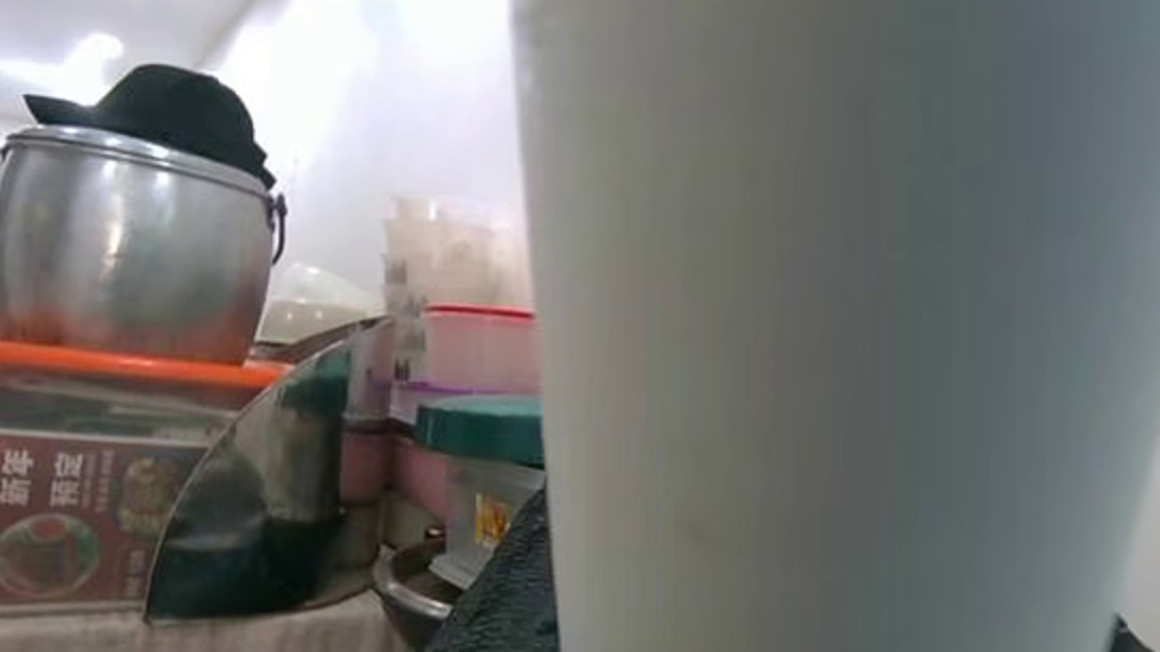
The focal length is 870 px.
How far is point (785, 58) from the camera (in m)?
0.046
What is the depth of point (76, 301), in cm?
95.5
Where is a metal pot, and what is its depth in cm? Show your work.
Pixel: (131, 241)
Opposite edges: (127, 350), (147, 141)
Size in the image = √((147 − 127)² + (350 − 141)²) = 210 px
Physical size ≈ 23.9 cm
Depth = focal length × physical size / size in the image = 870 × 23.9 / 210 = 99.0 cm
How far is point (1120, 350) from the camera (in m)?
0.052
